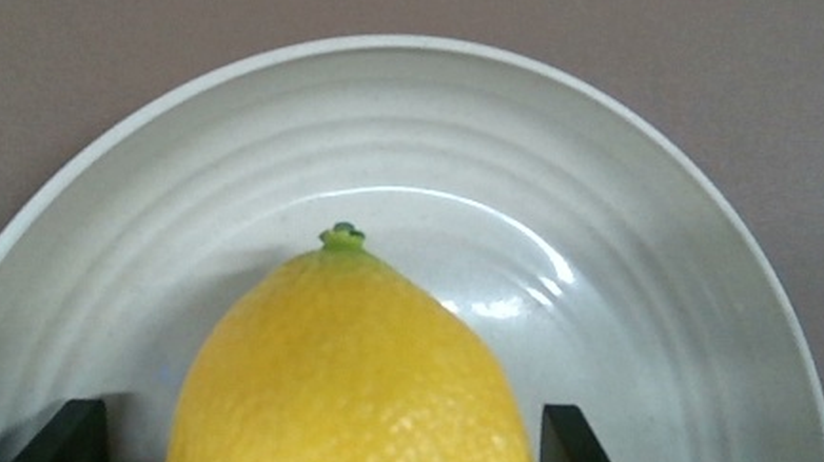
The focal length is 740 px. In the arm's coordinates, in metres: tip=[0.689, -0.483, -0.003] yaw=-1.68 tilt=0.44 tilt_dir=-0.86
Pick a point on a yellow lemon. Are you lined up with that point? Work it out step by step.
Yellow lemon: at (351, 438)
Spot straight below the gripper: (325, 438)
Error right in the picture ≈ -0.012 m (measured in the arm's xy plane; from this camera angle, the point appears right of the landing spot)
Error up in the picture ≈ 0.009 m
Picture right, in the arm's axes = (cos(yaw), sin(yaw)) = (cos(-1.68), sin(-1.68)) = (-0.109, -0.994)
Picture up, in the arm's axes = (-sin(yaw), cos(yaw)) = (0.994, -0.109)
Move = error right × picture right + error up × picture up = -0.012 × (-0.109, -0.994) + 0.009 × (0.994, -0.109) = (0.010, 0.011) m
New position = tip + move = (0.689, -0.483) + (0.010, 0.011) = (0.699, -0.472) m
Length of the move = √(0.010² + 0.011²) = 0.015 m
Lined up (within 0.02 m)? 0.015 < 0.02, so yes
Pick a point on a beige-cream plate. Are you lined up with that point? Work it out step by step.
Beige-cream plate: at (385, 77)
Spot straight below the gripper: (325, 438)
Error right in the picture ≈ 0.008 m
Error up in the picture ≈ 0.077 m
Picture right, in the arm's axes = (cos(yaw), sin(yaw)) = (cos(-1.68), sin(-1.68)) = (-0.109, -0.994)
Picture up, in the arm's axes = (-sin(yaw), cos(yaw)) = (0.994, -0.109)
Move = error right × picture right + error up × picture up = 0.008 × (-0.109, -0.994) + 0.077 × (0.994, -0.109) = (0.076, -0.016) m
New position = tip + move = (0.689, -0.483) + (0.076, -0.016) = (0.765, -0.499) m
Length of the move = √(0.076² + (-0.016)²) = 0.078 m
Lined up (within 0.02 m)? 0.078 ≥ 0.02, so no
